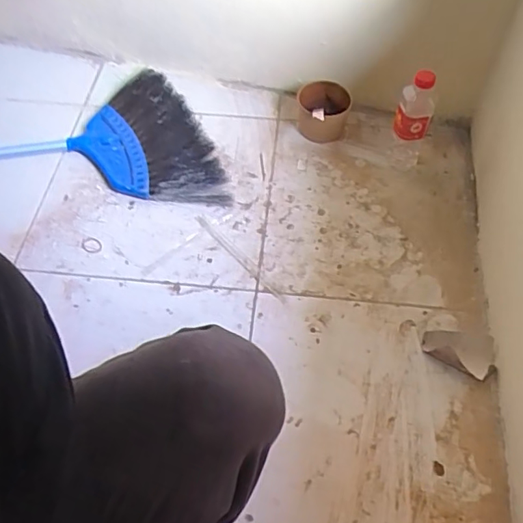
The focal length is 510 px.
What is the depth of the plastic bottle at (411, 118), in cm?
91.5
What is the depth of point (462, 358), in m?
0.747
